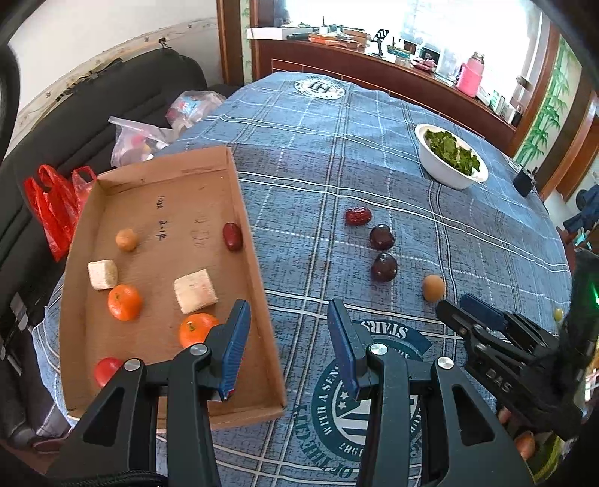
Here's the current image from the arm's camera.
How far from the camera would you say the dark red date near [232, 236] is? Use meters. 0.225
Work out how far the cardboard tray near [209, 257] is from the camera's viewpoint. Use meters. 0.224
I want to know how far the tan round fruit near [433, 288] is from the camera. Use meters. 0.199
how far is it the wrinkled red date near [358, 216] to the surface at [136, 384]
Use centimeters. 24.5
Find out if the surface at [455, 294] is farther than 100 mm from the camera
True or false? true
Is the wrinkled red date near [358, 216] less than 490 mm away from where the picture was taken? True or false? true
